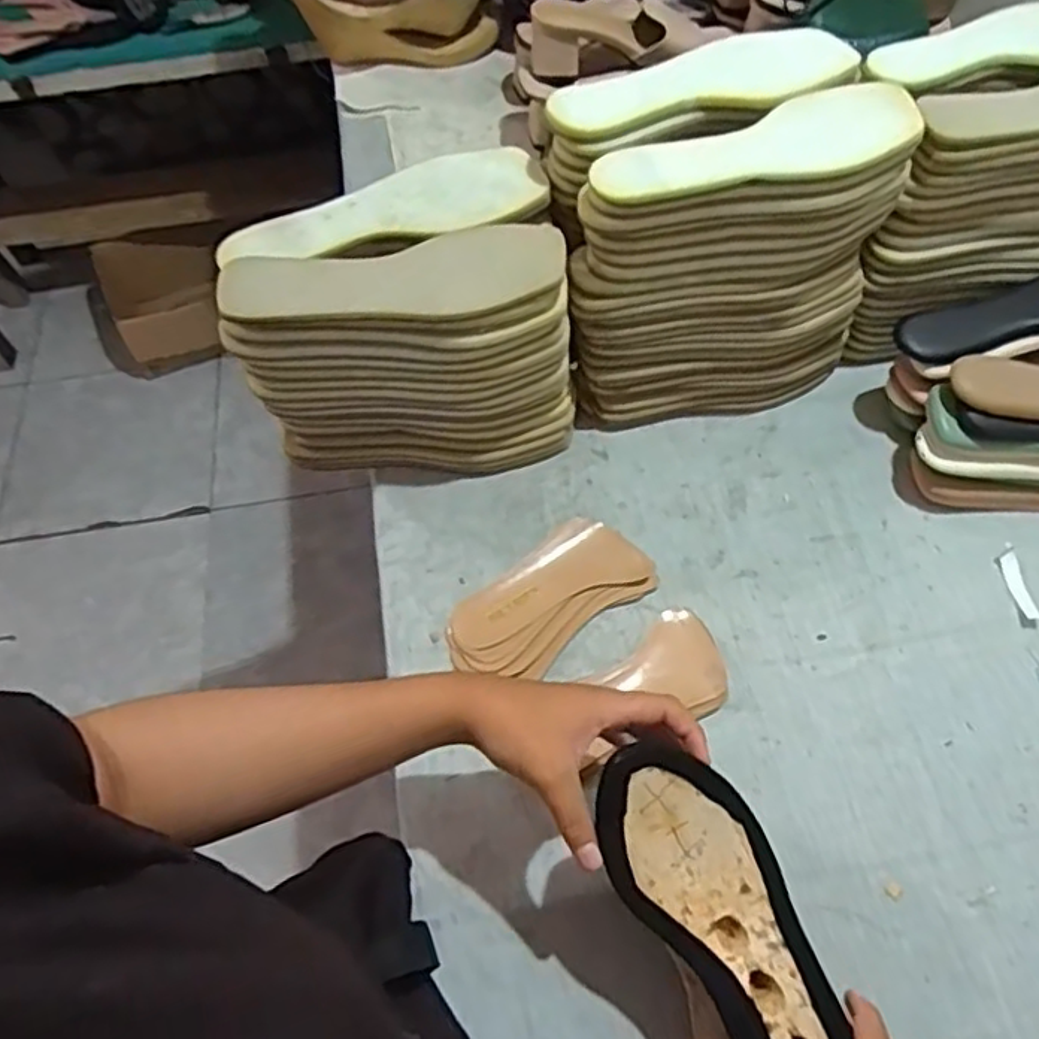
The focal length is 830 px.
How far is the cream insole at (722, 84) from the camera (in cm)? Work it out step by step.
Endpoints: (546, 110), (860, 54)
Physical span ≈ 23.6 cm
Span in pixels = sqrt((860 - 546)^2 + (110 - 54)^2) = 319 px
Distance from the camera = focal length * physical span / span in pixels = 830 * 23.6 / 319 = 61.4 cm
